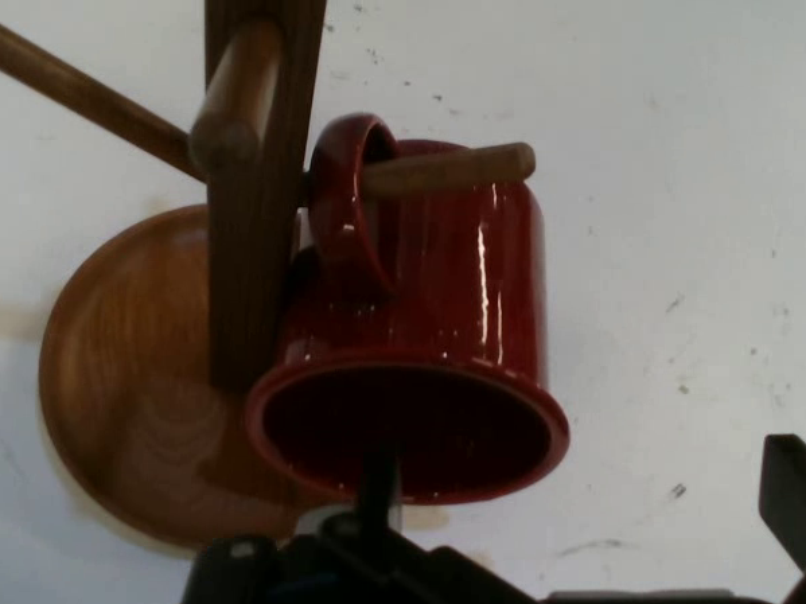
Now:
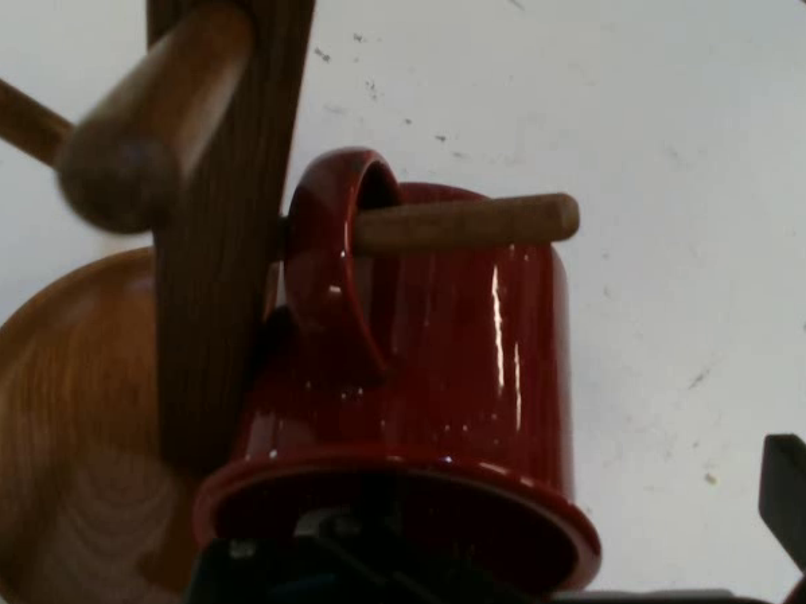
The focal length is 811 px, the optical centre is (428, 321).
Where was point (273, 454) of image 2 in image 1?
[308, 357]
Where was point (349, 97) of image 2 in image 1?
[353, 64]
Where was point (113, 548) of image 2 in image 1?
[177, 457]
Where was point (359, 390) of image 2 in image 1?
[372, 307]
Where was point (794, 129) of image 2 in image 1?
[766, 73]
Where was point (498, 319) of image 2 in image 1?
[482, 248]
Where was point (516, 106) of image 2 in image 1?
[505, 65]
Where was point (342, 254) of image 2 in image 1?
[353, 199]
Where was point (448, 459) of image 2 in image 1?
[444, 355]
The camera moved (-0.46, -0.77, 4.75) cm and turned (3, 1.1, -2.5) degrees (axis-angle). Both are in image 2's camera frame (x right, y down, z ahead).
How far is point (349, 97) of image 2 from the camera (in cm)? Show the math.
In image 1: (353, 64)
Lens distortion: small
With the camera's turn undone = (353, 64) rotated by (-3, -1.1, 2.5) degrees = (349, 106)
Disparity in y = 106 - 97 = 9 px, too small to triangulate
Depth ≈ 39.0 cm
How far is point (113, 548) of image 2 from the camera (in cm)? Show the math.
In image 1: (177, 457)
Lens distortion: small
With the camera's turn undone = (177, 457) rotated by (-3, -1.1, 2.5) degrees = (151, 490)
Disparity in y = 490 - 548 = -58 px
Pixels from centre = 490 - 321 = 169 px
Depth = (focal length * move down - pixels from centre * move ahead) / disparity = (811 * (-0.77) - 169 * 4.75) / (-58) = (-624.47 - 802.75) / (-58) = -1427.22 / (-58) = 24.6 cm
